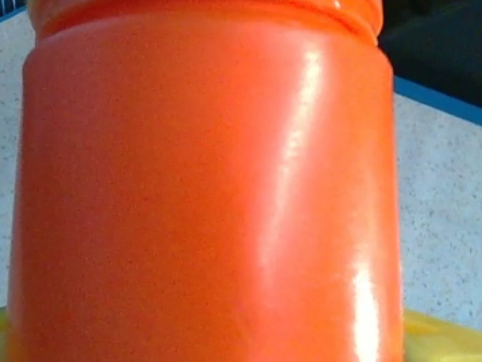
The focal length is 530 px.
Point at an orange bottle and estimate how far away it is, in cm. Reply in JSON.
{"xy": [205, 295], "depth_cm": 5.1}
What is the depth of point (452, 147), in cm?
54.9
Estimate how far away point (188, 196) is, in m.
0.05
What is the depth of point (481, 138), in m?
0.57
